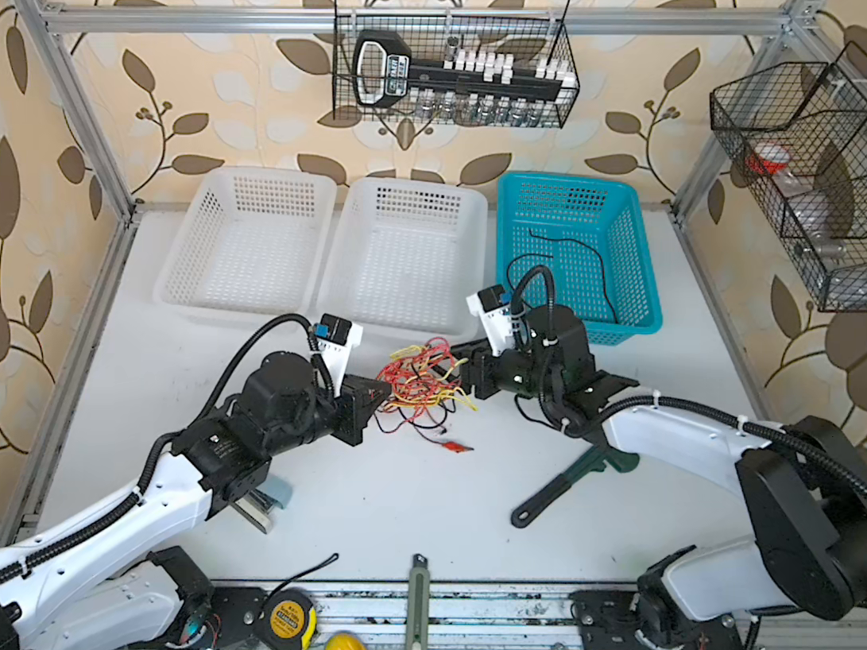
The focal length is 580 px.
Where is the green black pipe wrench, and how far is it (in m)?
(520, 514), 0.832 m
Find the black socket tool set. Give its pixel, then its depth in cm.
(386, 72), 85.5 cm
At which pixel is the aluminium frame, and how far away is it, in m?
(291, 636), 0.711 m
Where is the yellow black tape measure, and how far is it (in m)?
(287, 620), 0.724 m
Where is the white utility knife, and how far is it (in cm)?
(418, 577), 77.9 cm
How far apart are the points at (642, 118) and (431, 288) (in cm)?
50.3
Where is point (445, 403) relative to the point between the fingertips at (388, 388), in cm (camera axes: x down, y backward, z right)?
1.5, 2.0, 7.1
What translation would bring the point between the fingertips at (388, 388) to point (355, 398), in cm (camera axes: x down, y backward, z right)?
-1.0, 10.4, -4.2
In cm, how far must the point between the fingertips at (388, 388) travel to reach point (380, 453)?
18.7
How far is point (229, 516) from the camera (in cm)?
84.3
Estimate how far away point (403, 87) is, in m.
0.88
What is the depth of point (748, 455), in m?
0.48
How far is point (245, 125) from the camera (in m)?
1.10
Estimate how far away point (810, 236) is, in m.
0.75
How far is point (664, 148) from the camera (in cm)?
113.6
